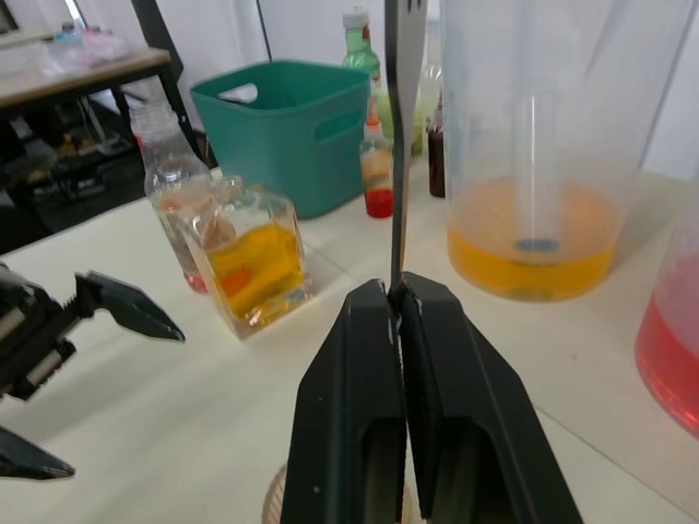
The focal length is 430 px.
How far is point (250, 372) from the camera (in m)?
0.376
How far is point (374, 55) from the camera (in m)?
0.678
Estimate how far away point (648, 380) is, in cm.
30.9
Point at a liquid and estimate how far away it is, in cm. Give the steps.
Position in the image: (258, 272)
Edge pixels: (221, 294), (300, 257)
Apparent size = sqrt((300 - 221)^2 + (294 - 257)^2) = 87 px
Actual size ≈ 8.0 cm
Distance from the camera = focal length * actual size / apparent size = 430 * 8.0 / 87 = 39.5 cm
